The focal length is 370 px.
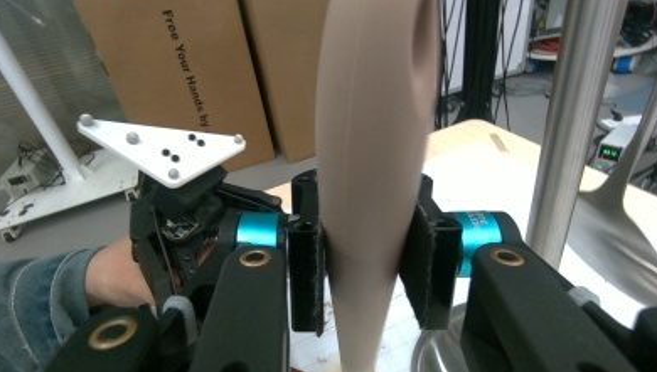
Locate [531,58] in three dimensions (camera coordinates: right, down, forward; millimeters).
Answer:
(1386, -876, 2514)

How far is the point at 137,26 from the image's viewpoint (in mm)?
1488

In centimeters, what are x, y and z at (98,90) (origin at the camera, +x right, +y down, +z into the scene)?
(-144.6, -60.4, 225.2)

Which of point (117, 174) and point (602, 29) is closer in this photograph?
point (602, 29)

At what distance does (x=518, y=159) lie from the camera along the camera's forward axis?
0.56m

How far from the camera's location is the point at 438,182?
0.50m

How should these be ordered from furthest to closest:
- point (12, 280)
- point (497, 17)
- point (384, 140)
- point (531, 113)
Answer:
point (531, 113) > point (497, 17) > point (12, 280) > point (384, 140)

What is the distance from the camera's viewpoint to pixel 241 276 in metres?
0.06

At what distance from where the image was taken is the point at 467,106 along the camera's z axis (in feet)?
4.80

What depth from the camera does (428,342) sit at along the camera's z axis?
12.16 inches

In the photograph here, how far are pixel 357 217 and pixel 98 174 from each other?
2.26 metres

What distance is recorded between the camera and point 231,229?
0.269 ft

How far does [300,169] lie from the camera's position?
6.170 ft

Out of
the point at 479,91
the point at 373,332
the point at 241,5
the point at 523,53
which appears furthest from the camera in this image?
the point at 523,53

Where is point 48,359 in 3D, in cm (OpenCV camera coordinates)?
(-23.0, 14.2, 29.3)

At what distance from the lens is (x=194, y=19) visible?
1566 mm

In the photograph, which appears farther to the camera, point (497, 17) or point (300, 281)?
point (497, 17)

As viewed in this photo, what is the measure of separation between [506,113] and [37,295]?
2.31m

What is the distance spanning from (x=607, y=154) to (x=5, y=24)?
299.4 centimetres

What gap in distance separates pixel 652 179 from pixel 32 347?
71.73 inches

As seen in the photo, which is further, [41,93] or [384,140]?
[41,93]

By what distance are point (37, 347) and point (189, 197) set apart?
0.635 feet

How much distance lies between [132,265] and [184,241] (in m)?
0.08
